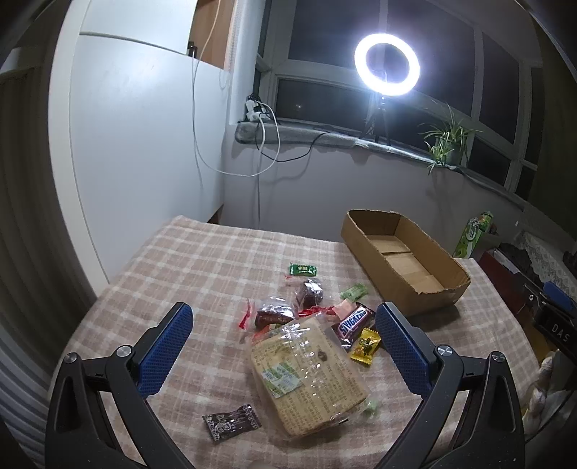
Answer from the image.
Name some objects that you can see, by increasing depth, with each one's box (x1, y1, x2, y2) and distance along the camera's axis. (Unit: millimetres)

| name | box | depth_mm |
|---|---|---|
| packaged flatbread | [250, 313, 368, 438] | 176 |
| yellow candy packet | [349, 328, 381, 365] | 244 |
| plastic-wrapped brown snack | [255, 297, 296, 331] | 252 |
| plastic-wrapped brown snack | [296, 277, 323, 310] | 290 |
| white cabinet | [70, 36, 229, 280] | 321 |
| green candy packet | [340, 283, 368, 303] | 326 |
| green candy packet | [289, 264, 317, 277] | 365 |
| cardboard box | [341, 210, 471, 316] | 393 |
| green potted plant | [420, 105, 480, 174] | 586 |
| ring light | [354, 33, 420, 96] | 619 |
| white power strip | [245, 100, 270, 122] | 819 |

